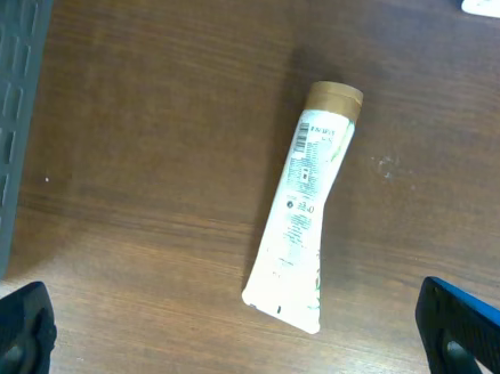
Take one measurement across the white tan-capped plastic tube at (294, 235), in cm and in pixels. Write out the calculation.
True span ≈ 21.0 cm
Endpoints: (279, 318), (323, 82)
Span in pixels = √((323 - 279)² + (318 - 82)²) = 240 px
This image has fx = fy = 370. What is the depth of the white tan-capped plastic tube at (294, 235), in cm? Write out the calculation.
Depth = focal length × true span / span in pixels = 370 × 21.0 / 240 = 32.4 cm
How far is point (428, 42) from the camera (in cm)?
36.2
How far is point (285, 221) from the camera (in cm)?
32.4
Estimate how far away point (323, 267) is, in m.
0.357
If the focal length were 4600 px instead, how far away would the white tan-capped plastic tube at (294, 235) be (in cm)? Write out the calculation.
Depth = focal length × true span / span in pixels = 4600 × 21.0 / 240 = 402.5 cm
